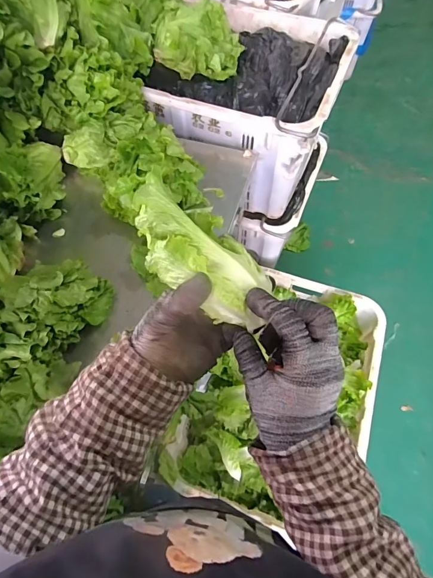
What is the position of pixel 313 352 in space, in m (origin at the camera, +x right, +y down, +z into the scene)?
(0.073, 0.047, 0.280)

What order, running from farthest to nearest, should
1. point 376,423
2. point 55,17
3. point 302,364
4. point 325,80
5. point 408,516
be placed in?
point 376,423 > point 408,516 > point 325,80 > point 55,17 > point 302,364

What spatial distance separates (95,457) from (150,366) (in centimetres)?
8.5

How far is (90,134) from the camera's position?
75.0 centimetres

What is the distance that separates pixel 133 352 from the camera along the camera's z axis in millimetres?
307

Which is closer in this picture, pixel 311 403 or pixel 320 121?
pixel 311 403

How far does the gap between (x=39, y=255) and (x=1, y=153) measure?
0.213m

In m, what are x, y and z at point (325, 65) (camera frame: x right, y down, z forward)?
(0.278, -0.572, 0.915)

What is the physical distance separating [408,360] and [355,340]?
0.405 metres

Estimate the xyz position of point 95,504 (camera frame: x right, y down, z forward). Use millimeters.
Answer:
(-100, 178, 309)

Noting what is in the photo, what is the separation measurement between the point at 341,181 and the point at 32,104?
1543 mm

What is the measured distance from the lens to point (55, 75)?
2.453 ft

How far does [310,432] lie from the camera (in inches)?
11.51

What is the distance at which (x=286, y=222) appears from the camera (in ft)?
3.637

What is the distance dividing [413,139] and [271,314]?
2002 mm

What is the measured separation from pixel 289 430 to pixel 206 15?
1016 millimetres

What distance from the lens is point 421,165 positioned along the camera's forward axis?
185.6 centimetres

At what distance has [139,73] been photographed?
2.925 ft

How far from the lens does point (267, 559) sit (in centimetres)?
25.6

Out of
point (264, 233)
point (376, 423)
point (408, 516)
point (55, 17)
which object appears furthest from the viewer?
point (376, 423)

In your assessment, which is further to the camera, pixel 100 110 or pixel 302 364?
pixel 100 110

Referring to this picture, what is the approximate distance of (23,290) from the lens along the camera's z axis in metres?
0.571
